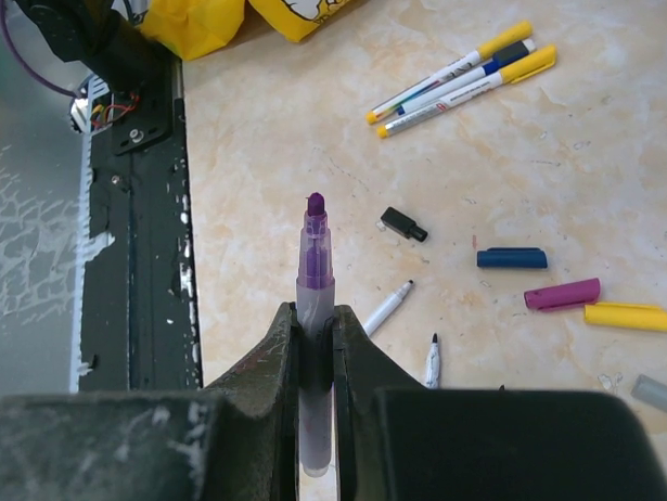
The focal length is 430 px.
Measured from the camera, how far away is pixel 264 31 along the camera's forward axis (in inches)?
17.25

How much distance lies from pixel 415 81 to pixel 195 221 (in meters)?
0.225

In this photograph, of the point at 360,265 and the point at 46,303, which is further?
the point at 46,303

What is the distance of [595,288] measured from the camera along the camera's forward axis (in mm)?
246

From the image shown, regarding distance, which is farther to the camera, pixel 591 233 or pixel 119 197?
pixel 119 197

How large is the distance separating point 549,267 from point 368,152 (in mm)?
160

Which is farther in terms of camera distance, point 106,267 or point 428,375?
point 106,267

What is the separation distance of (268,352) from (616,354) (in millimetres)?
229

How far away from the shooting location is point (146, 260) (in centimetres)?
38.2

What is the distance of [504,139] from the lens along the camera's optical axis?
12.10 inches

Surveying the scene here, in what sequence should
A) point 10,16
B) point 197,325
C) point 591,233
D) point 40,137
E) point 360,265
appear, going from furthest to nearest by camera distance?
point 10,16, point 40,137, point 197,325, point 360,265, point 591,233

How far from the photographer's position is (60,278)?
408 mm

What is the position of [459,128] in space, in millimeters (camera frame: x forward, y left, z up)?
(323, -96, 93)

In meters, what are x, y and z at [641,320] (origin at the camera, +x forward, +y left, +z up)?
(0.233, -0.171, -0.039)

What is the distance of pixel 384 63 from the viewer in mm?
369

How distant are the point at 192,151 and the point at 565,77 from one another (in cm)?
32.7

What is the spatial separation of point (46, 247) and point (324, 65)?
1.094 ft

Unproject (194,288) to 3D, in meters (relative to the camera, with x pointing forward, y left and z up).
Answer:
(0.358, 0.117, -0.033)

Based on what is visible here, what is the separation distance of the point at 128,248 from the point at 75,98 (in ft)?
0.796

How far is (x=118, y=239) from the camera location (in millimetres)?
400

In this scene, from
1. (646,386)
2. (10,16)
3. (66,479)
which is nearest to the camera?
(66,479)

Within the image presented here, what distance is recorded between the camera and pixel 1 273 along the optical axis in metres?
0.439

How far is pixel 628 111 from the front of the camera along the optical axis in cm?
28.4
